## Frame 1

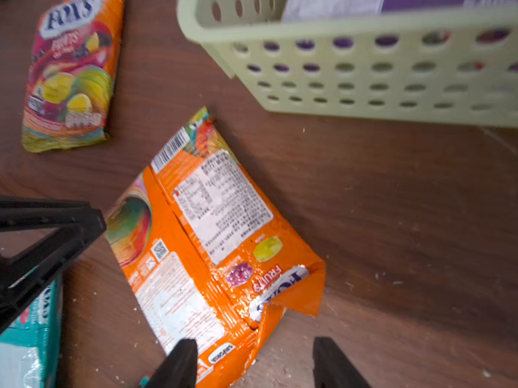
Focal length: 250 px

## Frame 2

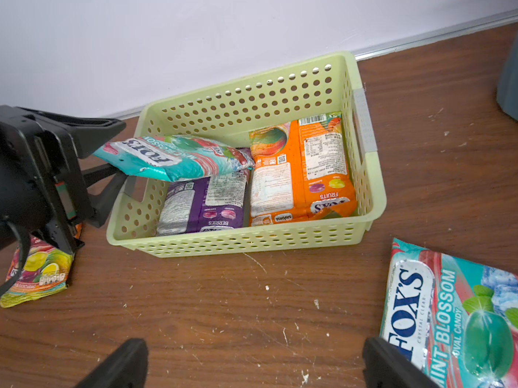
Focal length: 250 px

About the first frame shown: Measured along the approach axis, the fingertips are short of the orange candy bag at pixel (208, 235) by 8.9 cm.
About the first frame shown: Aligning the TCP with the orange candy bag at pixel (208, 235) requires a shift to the left.
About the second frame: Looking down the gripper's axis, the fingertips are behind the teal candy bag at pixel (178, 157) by 24.4 cm.
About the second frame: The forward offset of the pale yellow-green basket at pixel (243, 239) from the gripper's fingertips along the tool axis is 16.3 cm.
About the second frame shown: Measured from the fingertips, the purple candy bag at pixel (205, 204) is 24.4 cm away.
